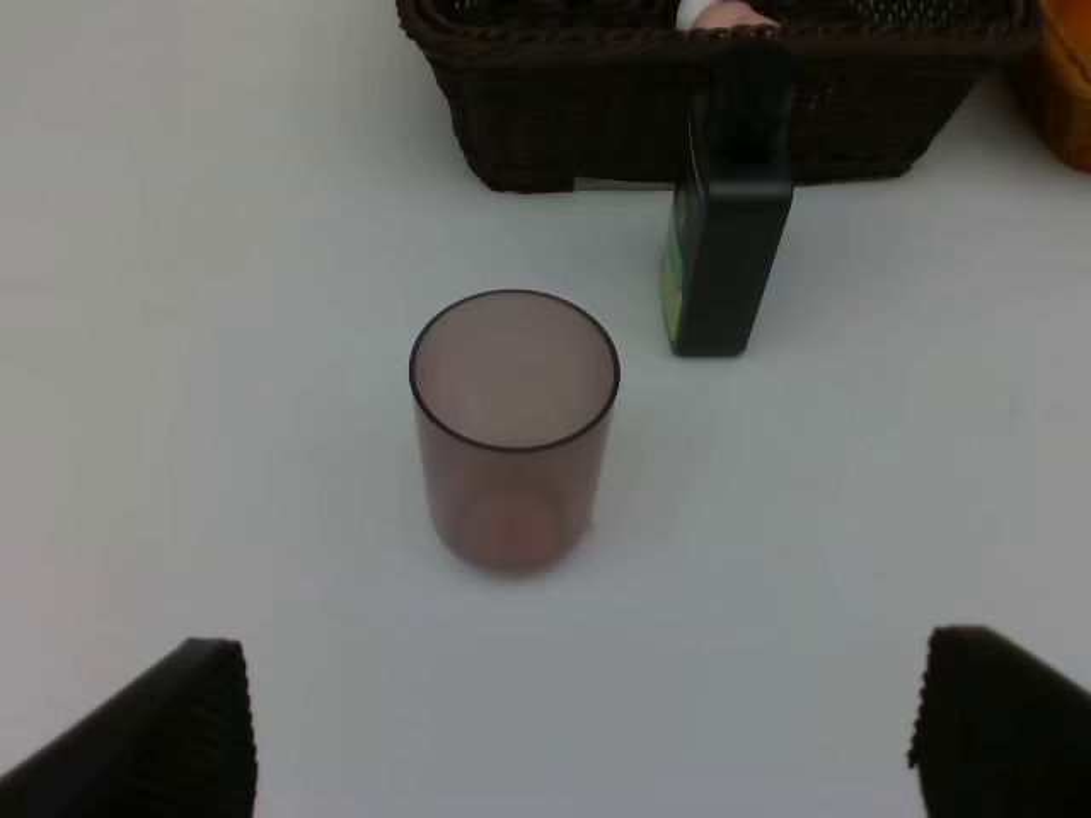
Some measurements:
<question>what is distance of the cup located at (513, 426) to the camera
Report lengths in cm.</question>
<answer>41</answer>
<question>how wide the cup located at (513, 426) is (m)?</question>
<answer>0.07</answer>
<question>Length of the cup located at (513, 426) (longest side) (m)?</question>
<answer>0.11</answer>
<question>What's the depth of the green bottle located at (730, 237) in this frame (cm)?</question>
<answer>41</answer>
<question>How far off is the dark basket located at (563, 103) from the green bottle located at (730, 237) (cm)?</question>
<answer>12</answer>
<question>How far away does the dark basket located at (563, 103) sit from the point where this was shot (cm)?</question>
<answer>48</answer>
